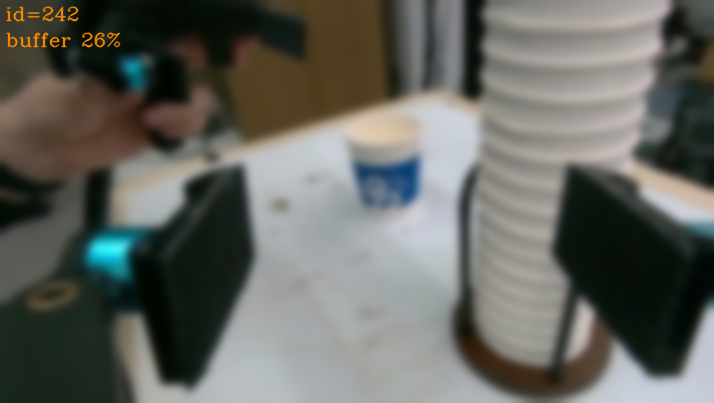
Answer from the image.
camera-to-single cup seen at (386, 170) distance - 421mm.
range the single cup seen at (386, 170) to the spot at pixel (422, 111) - 333mm.
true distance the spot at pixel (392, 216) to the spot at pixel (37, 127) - 302mm.
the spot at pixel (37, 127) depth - 286mm.
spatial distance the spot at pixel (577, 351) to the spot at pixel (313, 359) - 179mm.
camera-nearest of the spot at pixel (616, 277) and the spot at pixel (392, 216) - The spot at pixel (616, 277).
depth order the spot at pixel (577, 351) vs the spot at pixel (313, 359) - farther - The spot at pixel (313, 359).
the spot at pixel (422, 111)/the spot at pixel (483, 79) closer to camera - The spot at pixel (483, 79).
